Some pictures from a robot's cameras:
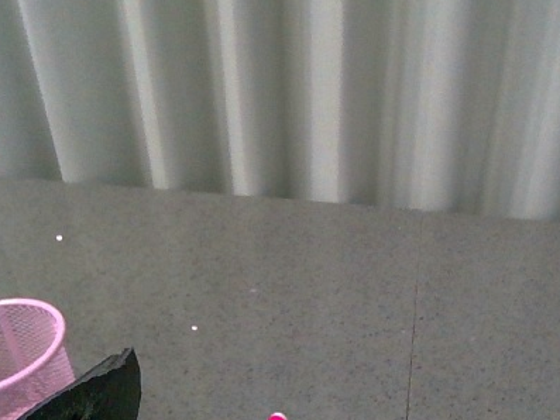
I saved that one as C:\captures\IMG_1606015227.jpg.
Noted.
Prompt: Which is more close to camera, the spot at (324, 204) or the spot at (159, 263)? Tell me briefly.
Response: That's the spot at (159, 263).

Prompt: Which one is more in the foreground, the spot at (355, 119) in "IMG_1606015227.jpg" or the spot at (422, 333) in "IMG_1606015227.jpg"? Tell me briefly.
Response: The spot at (422, 333) in "IMG_1606015227.jpg", by the look of it.

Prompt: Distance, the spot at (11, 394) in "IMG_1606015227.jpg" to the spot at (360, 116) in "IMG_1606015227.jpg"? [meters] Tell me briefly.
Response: The distance is about 0.483 m.

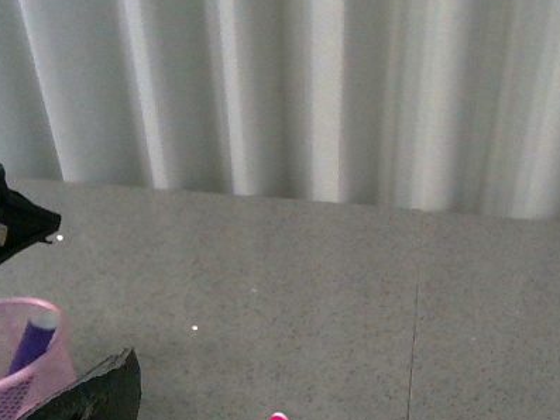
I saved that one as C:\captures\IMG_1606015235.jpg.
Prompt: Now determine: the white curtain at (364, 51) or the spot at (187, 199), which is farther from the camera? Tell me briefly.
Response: The spot at (187, 199) lies farther out.

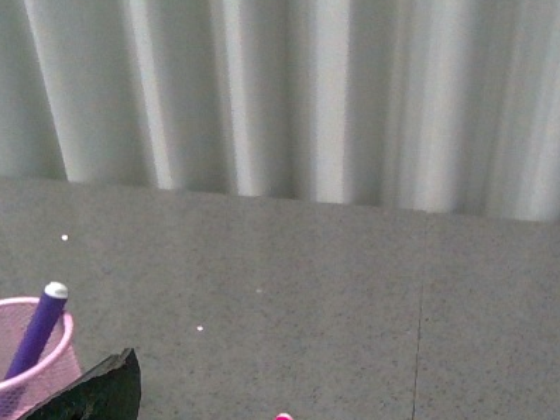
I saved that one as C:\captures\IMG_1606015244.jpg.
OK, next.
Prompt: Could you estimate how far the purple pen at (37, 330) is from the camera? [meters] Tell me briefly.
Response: Its depth is about 0.350 m.

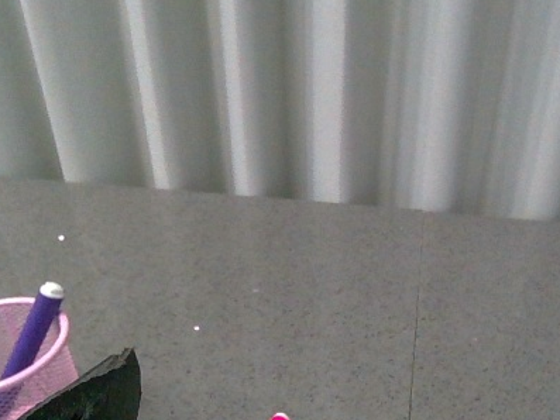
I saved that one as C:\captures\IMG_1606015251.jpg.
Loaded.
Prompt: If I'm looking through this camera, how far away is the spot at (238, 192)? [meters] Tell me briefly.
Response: About 0.761 m.

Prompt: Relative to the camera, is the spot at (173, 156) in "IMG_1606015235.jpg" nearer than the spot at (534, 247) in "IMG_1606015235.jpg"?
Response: no

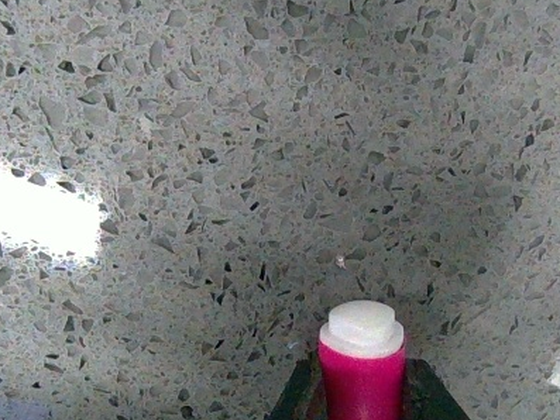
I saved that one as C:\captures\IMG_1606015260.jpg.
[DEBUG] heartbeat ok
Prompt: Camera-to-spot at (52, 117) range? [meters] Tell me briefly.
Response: I'd say 0.085 m.

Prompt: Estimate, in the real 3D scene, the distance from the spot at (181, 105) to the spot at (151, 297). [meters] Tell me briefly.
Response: Looks like 0.031 m.

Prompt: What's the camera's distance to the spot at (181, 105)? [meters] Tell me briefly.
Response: I'd estimate 0.088 m.

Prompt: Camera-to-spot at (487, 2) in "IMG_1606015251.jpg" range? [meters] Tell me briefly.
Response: I'd estimate 0.596 m.

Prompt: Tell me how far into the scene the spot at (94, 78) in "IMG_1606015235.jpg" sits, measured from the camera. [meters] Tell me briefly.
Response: I'd estimate 0.751 m.

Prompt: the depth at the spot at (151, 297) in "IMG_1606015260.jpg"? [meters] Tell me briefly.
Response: Maybe 0.092 m.

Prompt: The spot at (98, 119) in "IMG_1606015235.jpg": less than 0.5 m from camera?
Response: no

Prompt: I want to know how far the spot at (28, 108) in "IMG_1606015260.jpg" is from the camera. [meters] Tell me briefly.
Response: Estimated at 0.084 m.

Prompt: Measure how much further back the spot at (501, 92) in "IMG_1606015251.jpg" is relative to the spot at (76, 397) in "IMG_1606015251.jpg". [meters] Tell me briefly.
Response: It's 0.557 m farther away.

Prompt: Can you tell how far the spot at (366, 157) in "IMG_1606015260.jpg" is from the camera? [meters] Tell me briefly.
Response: Looks like 0.095 m.

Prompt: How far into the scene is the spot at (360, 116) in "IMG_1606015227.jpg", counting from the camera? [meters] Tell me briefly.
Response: 0.676 m from the camera.

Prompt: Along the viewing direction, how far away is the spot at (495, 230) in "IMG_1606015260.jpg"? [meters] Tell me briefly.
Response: 0.102 m.

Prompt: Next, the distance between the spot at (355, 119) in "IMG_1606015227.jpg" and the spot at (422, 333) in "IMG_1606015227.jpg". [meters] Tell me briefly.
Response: About 0.295 m apart.

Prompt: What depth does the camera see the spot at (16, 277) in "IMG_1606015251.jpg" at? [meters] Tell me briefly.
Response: Somewhere near 0.586 m.

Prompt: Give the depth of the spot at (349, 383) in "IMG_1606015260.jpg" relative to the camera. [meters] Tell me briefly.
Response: Looks like 0.088 m.

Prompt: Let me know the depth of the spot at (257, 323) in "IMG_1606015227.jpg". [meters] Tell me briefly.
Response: That's 0.499 m.

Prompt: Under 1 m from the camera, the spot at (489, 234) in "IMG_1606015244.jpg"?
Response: yes

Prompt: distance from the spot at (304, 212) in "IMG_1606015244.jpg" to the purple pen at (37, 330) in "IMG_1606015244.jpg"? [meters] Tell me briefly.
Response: They're about 0.401 m apart.

